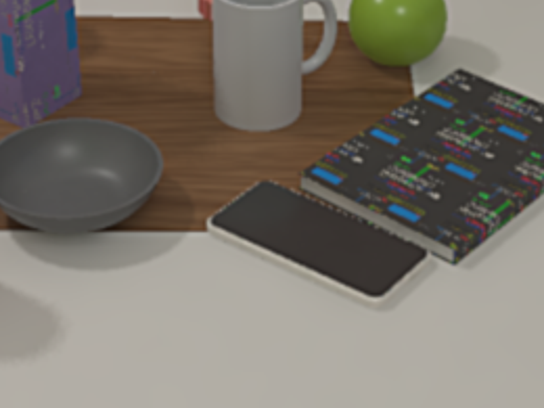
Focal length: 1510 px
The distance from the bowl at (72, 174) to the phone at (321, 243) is 19.9 cm.
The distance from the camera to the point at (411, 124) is 116.2 cm.
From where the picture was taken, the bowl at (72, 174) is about 111.8 cm away.
